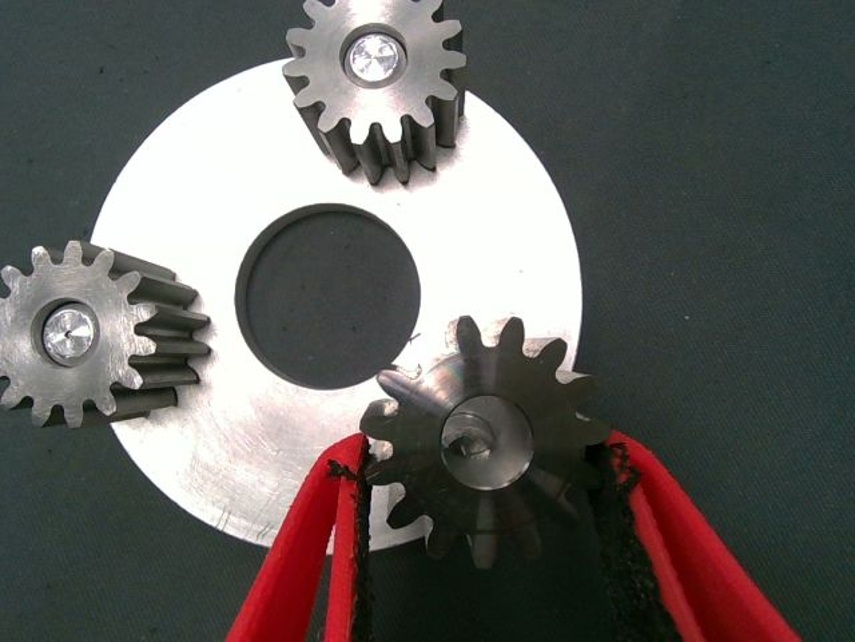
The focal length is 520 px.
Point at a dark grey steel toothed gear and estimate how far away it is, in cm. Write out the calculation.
Location: (488, 434)
Endpoints: (390, 511), (586, 375)
Size in pixels = sqrt((586 - 390)^2 + (511 - 375)^2) = 239 px
True size ≈ 4.0 cm
Distance from the camera = focal length * true size / size in pixels = 520 * 4.0 / 239 = 8.7 cm
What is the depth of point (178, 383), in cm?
13.3
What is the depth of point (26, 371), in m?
0.116
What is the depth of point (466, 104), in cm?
14.6
